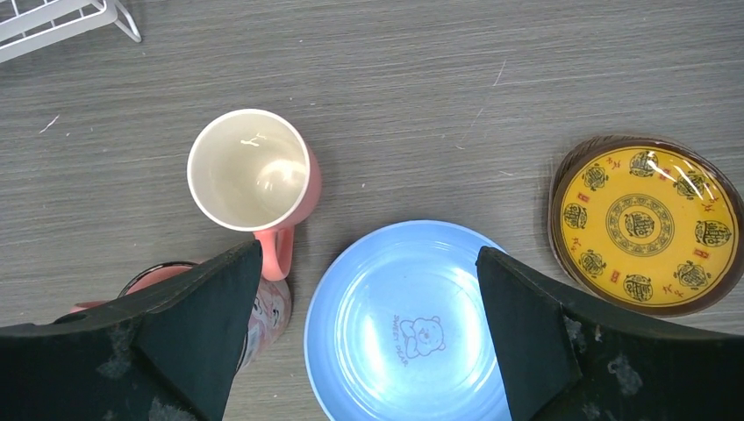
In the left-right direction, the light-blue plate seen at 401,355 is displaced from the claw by 1 inch right.
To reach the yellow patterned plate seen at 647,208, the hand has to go right.
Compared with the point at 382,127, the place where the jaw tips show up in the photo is lower.
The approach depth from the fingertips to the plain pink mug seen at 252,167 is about 6 inches.
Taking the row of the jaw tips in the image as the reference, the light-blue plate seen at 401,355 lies below it.
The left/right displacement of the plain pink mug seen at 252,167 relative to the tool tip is 4 inches left.
